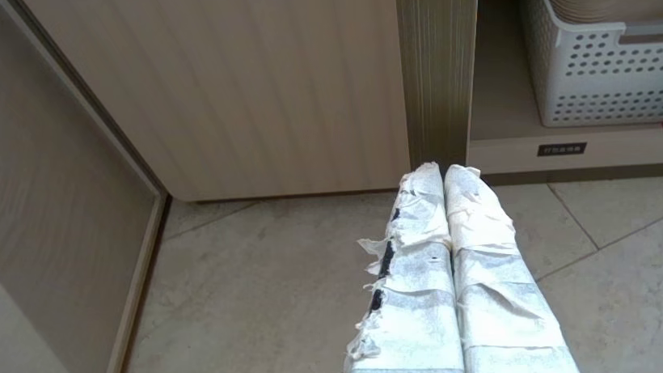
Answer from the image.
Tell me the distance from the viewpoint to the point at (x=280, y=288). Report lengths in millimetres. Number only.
807
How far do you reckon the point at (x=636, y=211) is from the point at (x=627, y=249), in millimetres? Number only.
75
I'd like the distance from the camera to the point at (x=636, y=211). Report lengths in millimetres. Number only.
772
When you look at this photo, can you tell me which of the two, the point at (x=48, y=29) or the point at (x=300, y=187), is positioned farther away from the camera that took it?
point at (x=300, y=187)
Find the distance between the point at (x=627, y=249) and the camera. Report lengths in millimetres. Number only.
738
